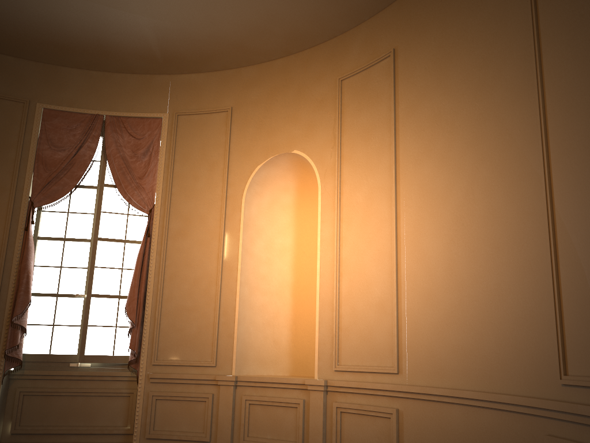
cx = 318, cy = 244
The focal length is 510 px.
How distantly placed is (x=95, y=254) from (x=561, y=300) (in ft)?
15.4

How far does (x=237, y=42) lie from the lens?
17.5ft

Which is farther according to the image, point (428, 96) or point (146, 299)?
point (146, 299)

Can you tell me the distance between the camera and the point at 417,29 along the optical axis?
4354 millimetres

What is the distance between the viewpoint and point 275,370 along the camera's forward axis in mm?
5275

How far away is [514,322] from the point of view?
304cm

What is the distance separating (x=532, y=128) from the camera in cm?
301

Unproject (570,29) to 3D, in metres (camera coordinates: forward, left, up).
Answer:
(2.70, -1.33, 1.14)

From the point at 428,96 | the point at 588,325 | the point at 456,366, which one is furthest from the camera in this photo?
the point at 428,96

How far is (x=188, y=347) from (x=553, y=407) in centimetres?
364

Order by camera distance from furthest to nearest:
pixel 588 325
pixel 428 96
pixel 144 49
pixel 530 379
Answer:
pixel 144 49
pixel 428 96
pixel 530 379
pixel 588 325

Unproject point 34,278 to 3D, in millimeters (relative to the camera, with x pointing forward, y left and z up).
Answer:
(5541, 3083, -366)

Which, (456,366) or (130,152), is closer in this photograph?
(456,366)

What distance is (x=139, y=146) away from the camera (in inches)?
226

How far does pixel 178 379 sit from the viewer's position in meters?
5.15

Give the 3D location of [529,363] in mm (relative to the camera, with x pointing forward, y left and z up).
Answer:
(2884, -1189, -665)

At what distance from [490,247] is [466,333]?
0.61 metres

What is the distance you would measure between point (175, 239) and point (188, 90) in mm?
1751

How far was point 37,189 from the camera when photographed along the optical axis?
5.49 meters

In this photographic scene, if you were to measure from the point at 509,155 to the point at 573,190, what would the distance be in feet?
2.19

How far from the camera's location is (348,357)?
4388mm

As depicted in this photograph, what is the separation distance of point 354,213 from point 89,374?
3281mm

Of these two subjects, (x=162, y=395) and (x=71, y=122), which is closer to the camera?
(x=162, y=395)
